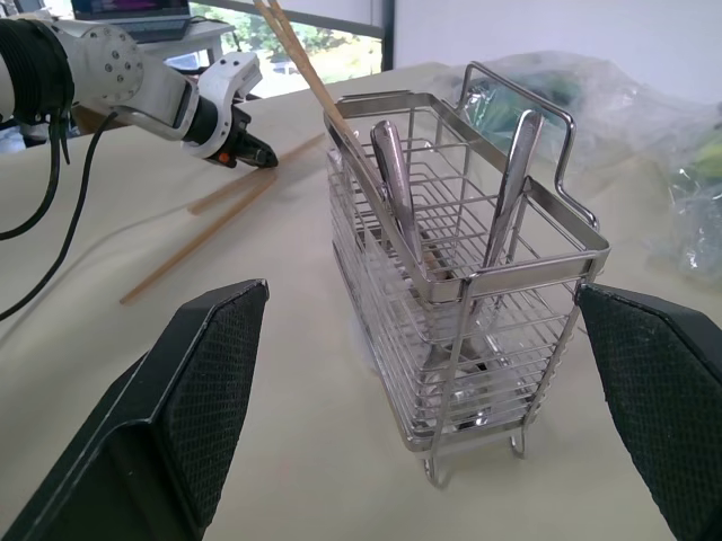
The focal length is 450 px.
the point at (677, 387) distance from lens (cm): 7
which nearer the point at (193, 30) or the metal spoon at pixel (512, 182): metal spoon at pixel (512, 182)
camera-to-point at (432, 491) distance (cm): 24
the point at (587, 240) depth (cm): 19
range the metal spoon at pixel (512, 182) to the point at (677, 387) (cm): 16
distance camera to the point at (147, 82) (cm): 36
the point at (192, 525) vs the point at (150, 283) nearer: point at (192, 525)
